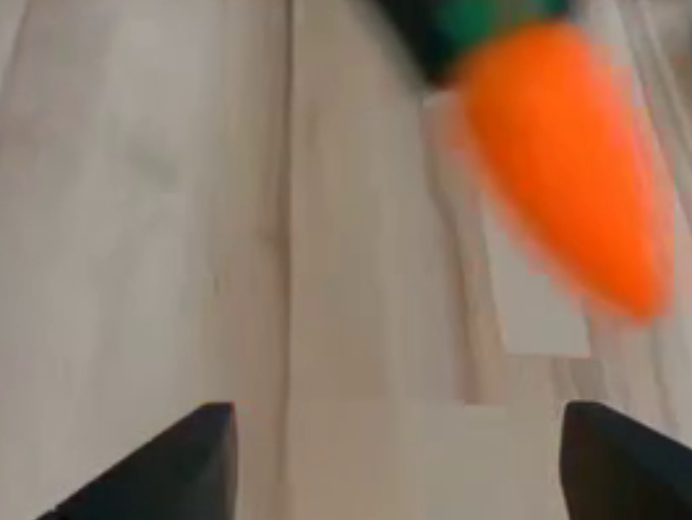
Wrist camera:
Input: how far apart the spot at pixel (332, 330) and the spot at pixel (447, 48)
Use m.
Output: 0.174 m
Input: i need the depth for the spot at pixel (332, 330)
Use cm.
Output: 35.3 cm
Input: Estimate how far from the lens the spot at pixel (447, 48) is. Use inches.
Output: 7.9 in
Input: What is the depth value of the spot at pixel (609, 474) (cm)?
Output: 9.2 cm
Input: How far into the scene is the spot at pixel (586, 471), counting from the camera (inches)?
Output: 3.9 in
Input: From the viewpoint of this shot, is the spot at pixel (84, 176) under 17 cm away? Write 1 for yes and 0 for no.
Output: 0
